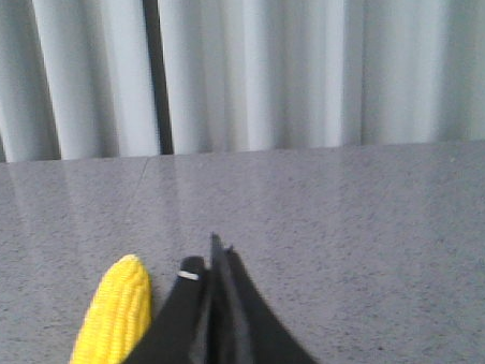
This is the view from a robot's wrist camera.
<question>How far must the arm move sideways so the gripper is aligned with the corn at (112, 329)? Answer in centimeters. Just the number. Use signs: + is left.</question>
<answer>6.8</answer>
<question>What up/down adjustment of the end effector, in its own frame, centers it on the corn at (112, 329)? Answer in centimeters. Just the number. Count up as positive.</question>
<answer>-17.5</answer>
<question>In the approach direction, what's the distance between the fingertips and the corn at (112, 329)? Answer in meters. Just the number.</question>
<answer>0.203</answer>
